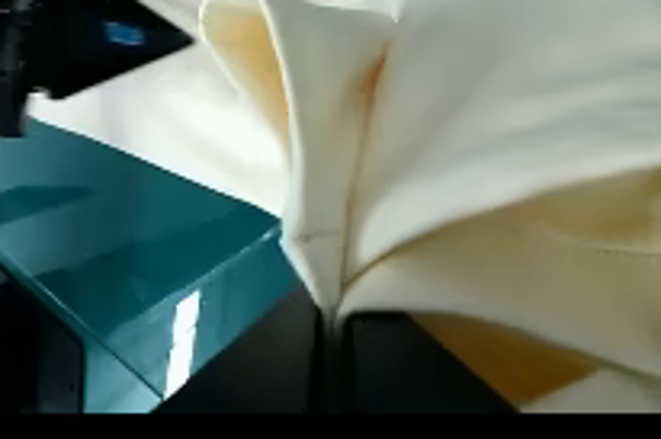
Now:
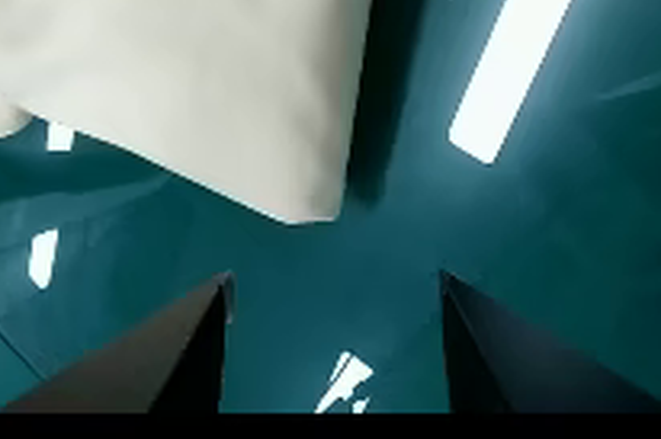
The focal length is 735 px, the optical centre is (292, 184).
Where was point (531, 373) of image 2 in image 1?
on the gripper
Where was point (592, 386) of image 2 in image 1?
on the gripper
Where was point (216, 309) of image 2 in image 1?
on the gripper
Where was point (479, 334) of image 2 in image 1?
on the gripper
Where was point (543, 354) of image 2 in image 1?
on the gripper
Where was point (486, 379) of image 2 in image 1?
on the gripper
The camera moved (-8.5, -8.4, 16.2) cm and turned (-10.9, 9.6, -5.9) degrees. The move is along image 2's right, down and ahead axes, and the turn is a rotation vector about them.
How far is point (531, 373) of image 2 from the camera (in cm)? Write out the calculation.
Match in image 1: it moves with the camera, so can't triangulate
Estimated depth ≈ 12.1 cm
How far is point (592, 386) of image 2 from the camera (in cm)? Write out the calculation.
Match in image 1: it moves with the camera, so can't triangulate
Estimated depth ≈ 11.4 cm
